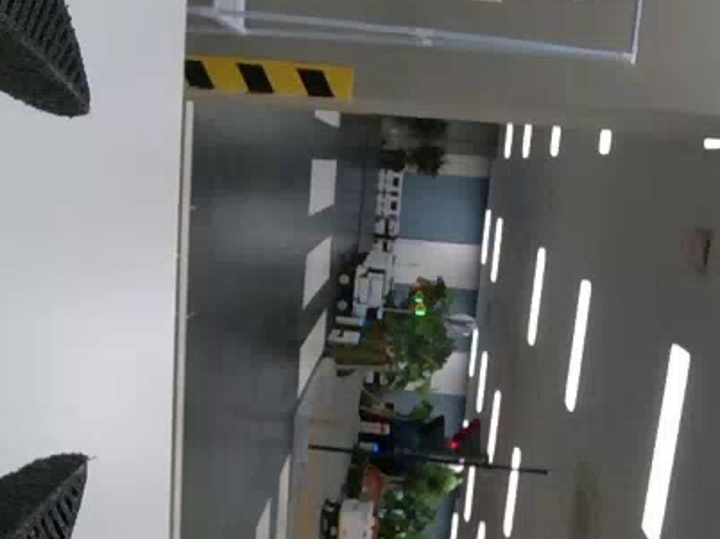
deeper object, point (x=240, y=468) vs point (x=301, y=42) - point (x=240, y=468)
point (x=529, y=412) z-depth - 8.31 m
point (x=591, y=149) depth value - 6.63 m
